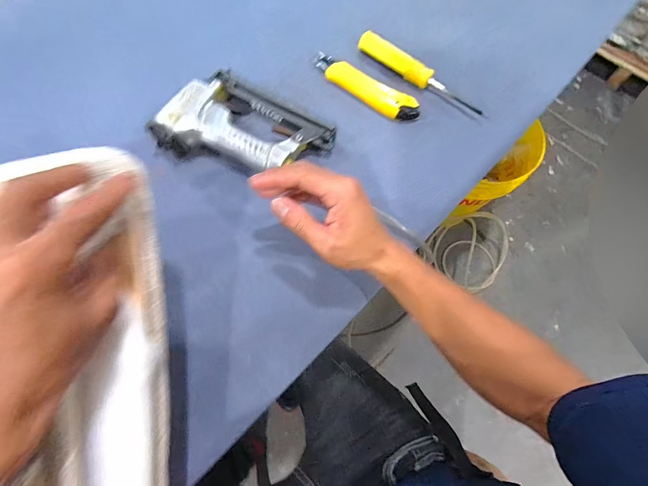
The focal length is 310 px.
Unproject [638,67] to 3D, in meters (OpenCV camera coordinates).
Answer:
(1.292, -0.720, 1.273)

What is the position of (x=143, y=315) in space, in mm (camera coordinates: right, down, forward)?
(-132, 53, 227)

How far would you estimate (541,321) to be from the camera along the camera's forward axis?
3.450 ft

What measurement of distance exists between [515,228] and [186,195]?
3.951ft

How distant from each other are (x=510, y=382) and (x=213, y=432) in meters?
0.292

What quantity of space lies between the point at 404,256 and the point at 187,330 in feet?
0.790

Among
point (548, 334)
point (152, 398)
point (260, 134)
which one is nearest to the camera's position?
point (152, 398)

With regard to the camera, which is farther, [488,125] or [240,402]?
[488,125]

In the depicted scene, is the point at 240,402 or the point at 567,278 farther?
the point at 567,278

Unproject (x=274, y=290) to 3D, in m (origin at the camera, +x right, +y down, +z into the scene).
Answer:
(-0.055, 0.054, 0.349)

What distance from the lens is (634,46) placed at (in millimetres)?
1255

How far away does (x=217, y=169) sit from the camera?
15.55 inches

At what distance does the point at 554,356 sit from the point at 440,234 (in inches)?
35.09

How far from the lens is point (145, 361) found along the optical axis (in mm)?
224

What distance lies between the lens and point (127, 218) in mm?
223

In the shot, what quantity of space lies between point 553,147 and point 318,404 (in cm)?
142.8

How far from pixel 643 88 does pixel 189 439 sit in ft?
6.557

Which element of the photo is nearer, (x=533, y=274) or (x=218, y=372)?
(x=218, y=372)

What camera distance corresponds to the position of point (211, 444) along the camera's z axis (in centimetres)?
30.8

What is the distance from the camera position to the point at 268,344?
0.332m

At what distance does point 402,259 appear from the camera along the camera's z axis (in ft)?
0.964

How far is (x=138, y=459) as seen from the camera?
21.6 cm

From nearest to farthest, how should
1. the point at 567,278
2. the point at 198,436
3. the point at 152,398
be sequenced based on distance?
1. the point at 152,398
2. the point at 198,436
3. the point at 567,278
